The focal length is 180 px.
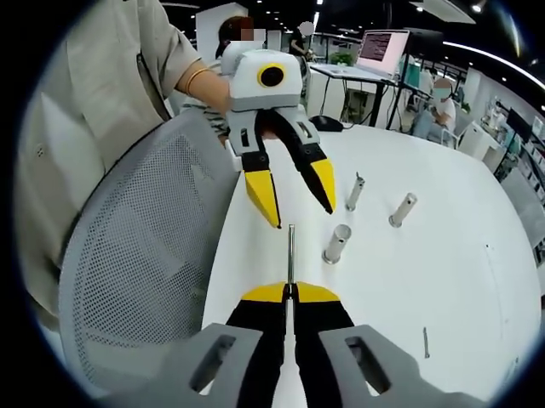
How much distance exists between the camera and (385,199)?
30.5 cm

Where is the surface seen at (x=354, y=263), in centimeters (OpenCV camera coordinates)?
(9.6, 8.0, 22.6)

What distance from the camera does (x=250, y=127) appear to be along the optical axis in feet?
0.534

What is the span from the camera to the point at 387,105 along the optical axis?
5.150 feet

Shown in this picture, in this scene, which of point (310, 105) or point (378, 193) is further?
point (310, 105)

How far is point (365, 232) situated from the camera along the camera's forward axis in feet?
0.846

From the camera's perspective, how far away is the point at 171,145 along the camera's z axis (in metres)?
0.218

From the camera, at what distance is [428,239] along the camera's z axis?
24.2 cm

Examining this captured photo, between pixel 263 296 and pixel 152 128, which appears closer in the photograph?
pixel 263 296

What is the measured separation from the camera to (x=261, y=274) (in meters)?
0.217

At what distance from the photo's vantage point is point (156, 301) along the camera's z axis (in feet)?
0.511

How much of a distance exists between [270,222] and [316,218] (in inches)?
5.91

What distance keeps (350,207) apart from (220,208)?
222mm

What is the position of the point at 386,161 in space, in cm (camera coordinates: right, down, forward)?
(25.5, -11.0, 39.2)

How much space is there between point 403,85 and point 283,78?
1.885 m

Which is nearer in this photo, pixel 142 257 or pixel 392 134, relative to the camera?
pixel 142 257

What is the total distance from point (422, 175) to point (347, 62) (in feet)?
10.141

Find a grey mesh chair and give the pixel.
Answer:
(146, 256)
